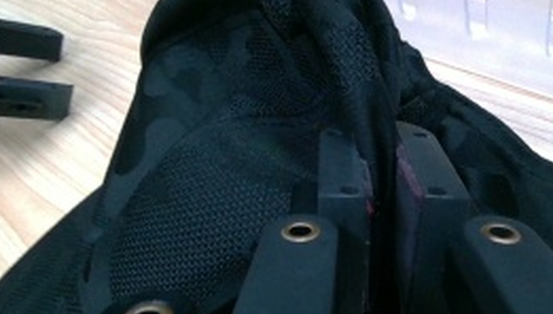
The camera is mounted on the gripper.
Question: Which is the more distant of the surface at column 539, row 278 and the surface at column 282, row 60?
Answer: The surface at column 282, row 60 is the farther one.

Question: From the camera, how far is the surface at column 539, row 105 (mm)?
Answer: Roughly 211 mm.

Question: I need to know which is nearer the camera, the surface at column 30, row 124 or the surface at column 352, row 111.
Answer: The surface at column 352, row 111 is nearer the lens.

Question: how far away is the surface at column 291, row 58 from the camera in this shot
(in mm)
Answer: I'd say 111 mm.

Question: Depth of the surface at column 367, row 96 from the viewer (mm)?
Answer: Approximately 96 mm.

